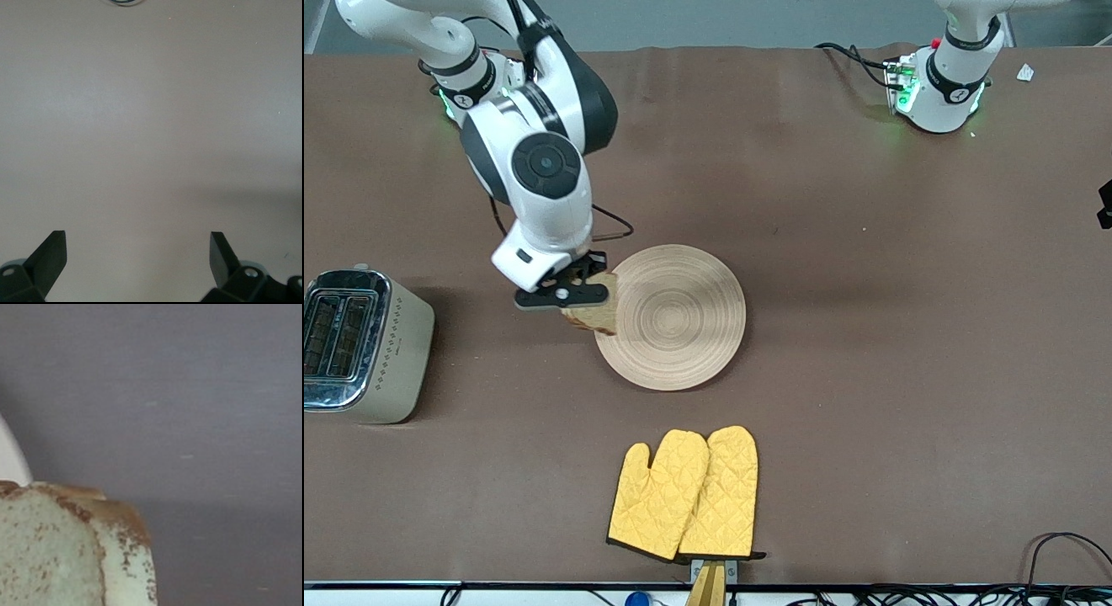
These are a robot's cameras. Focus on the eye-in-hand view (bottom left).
Which is farther away in this picture, the spot at pixel x=56, y=511 or the spot at pixel x=225, y=434?
A) the spot at pixel x=225, y=434
B) the spot at pixel x=56, y=511
A) the spot at pixel x=225, y=434
depth from camera for the spot at pixel x=129, y=429
A) 259 millimeters
B) 385 millimeters
C) 847 millimeters
D) 571 millimeters
B) 385 millimeters
How much farther from the camera is the spot at pixel x=281, y=436 than the spot at pixel x=140, y=526?
A) 450 millimeters
B) 80 millimeters
C) 253 millimeters
D) 142 millimeters
C) 253 millimeters
